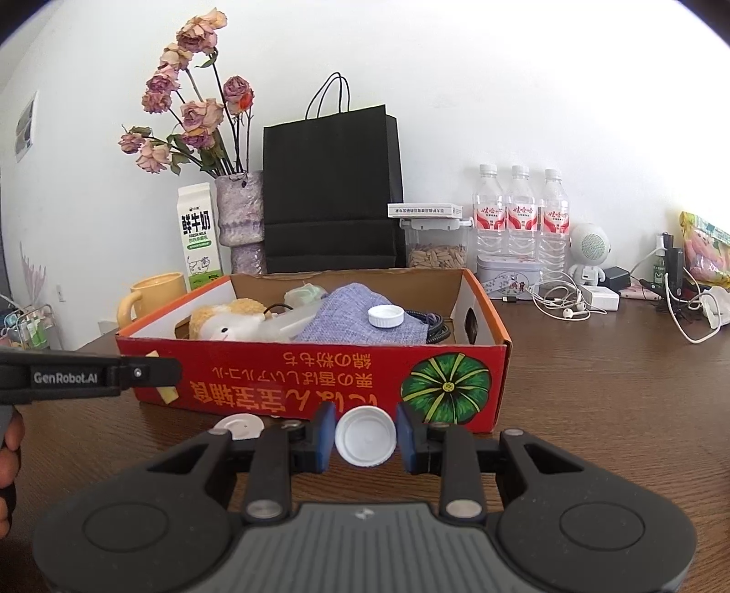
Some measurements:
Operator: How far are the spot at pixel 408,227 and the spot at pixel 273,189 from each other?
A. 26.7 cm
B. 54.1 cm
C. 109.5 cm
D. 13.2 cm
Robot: A
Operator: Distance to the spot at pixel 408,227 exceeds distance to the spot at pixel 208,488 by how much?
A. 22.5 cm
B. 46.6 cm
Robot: B
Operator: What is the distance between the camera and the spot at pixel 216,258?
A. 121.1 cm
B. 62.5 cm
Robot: B
